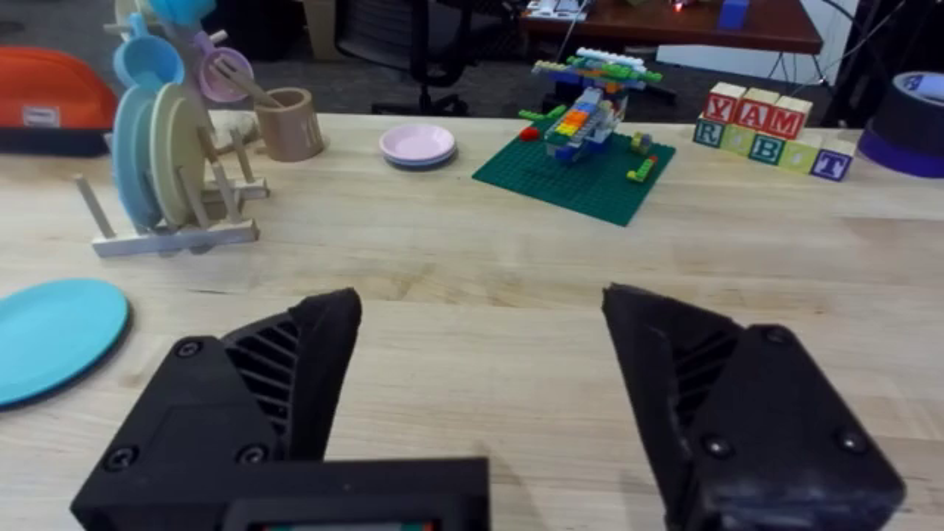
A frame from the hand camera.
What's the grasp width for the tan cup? 56 mm
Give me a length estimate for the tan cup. 78 mm
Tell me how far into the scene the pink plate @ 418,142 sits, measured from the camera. 580 mm
